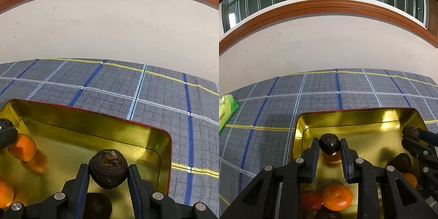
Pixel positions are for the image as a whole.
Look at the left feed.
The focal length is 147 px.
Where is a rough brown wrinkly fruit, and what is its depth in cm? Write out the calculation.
Pixel: (108, 168)
Endpoints: (95, 154), (122, 182)
Size in the image = sqrt((122 - 95)**2 + (182 - 154)**2) = 39 px
Actual size ~ 3.2 cm
Distance = focal length * actual size / size in the image = 147 * 3.2 / 39 = 12.1 cm
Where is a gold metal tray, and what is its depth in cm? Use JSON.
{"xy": [163, 150], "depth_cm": 16.4}
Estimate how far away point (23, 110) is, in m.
0.206
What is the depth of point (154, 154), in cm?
18.6
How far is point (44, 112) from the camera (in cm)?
19.4
